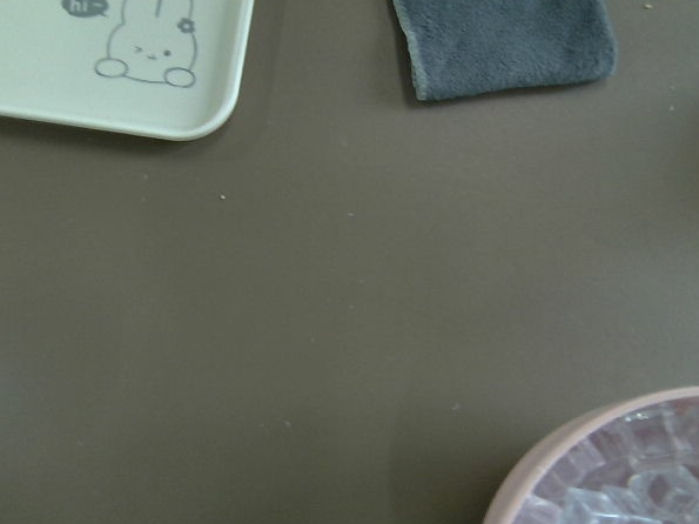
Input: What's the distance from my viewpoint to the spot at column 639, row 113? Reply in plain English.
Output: The depth of the spot at column 639, row 113 is 0.329 meters.
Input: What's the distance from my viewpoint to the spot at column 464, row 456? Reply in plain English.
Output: The depth of the spot at column 464, row 456 is 0.298 meters.
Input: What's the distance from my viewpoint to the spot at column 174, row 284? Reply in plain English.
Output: The depth of the spot at column 174, row 284 is 0.311 meters.
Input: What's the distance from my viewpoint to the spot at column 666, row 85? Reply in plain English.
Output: The depth of the spot at column 666, row 85 is 0.331 meters.
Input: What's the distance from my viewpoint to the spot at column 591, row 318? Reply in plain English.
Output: The depth of the spot at column 591, row 318 is 0.310 meters.
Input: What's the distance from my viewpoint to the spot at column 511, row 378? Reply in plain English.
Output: The depth of the spot at column 511, row 378 is 0.305 meters.
